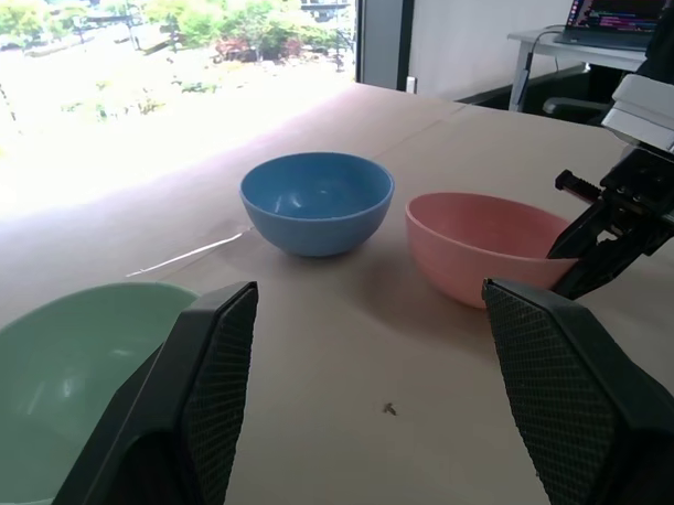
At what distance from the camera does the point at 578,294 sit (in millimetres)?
288

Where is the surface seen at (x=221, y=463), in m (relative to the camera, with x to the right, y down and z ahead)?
(-0.019, 0.035, 0.071)

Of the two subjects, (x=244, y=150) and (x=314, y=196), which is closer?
(x=314, y=196)

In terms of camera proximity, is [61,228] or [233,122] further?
[233,122]

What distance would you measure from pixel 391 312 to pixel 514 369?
0.225 m

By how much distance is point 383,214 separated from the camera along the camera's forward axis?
34.9 centimetres

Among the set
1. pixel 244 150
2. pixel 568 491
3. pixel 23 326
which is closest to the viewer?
pixel 568 491

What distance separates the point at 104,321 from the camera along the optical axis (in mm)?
261

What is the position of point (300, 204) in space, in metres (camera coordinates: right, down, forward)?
(-0.035, -0.046, 0.418)

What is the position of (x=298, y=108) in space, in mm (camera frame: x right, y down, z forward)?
(-67, -250, 754)

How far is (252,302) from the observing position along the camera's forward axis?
0.098 metres

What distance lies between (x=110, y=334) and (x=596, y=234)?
0.310 m

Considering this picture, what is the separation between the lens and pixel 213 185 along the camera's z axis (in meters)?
0.506

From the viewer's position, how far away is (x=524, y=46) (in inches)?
52.67

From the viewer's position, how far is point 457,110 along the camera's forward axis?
0.720m

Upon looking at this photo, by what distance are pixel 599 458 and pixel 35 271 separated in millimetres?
435

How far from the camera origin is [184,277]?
0.360 meters

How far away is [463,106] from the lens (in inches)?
29.27

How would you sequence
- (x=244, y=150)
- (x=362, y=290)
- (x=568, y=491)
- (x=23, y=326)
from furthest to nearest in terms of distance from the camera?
(x=244, y=150) > (x=362, y=290) > (x=23, y=326) > (x=568, y=491)

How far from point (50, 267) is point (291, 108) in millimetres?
492

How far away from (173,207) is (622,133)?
40.3 cm

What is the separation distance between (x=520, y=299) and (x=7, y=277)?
42.9 cm

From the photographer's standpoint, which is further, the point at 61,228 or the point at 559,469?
the point at 61,228
